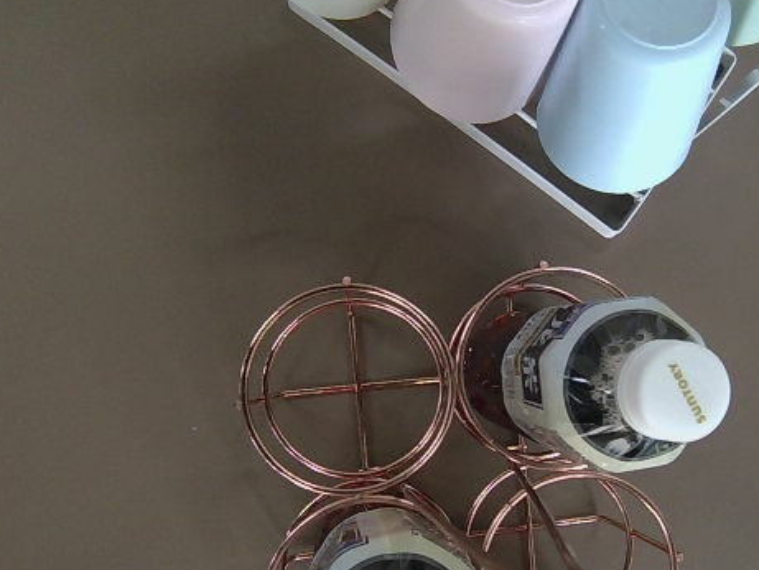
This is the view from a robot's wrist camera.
Tell me how wide the white cap near x=674, y=383 is.
a: 4.7 cm
b: 3.3 cm
=> b
